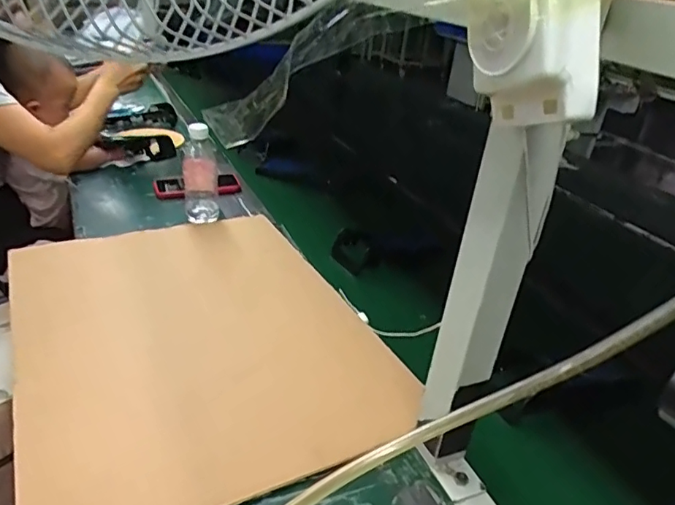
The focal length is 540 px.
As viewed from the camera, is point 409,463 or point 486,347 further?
point 409,463

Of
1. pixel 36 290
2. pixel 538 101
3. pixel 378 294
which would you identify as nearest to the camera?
pixel 538 101

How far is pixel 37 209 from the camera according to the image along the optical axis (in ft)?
3.364

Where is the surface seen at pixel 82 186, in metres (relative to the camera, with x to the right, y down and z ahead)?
(-0.455, -0.118, 0.957)

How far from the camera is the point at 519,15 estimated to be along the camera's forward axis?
0.311 m

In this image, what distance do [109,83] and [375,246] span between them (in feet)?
1.719

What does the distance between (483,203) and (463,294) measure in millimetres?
81

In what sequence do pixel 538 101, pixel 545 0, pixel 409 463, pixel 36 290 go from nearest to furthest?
pixel 545 0 < pixel 538 101 < pixel 409 463 < pixel 36 290

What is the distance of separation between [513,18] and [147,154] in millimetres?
845

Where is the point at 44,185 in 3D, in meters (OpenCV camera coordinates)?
(-0.529, -0.121, 0.969)

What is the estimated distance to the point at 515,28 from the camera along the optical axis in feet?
1.034

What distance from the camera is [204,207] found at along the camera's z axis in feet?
2.996

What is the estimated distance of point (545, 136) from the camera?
1.247ft

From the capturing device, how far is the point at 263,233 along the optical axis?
0.820m

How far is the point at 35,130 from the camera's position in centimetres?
85.4

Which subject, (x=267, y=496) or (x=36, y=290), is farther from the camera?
(x=36, y=290)

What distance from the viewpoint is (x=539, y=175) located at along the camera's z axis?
1.300 feet

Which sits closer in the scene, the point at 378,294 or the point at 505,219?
the point at 505,219

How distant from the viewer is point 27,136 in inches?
34.12

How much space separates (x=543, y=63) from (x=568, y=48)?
17 mm

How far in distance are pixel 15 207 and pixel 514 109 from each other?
37.66 inches

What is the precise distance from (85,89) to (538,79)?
90.4cm

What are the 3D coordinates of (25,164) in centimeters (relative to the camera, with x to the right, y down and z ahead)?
(-52.1, -14.7, 89.3)
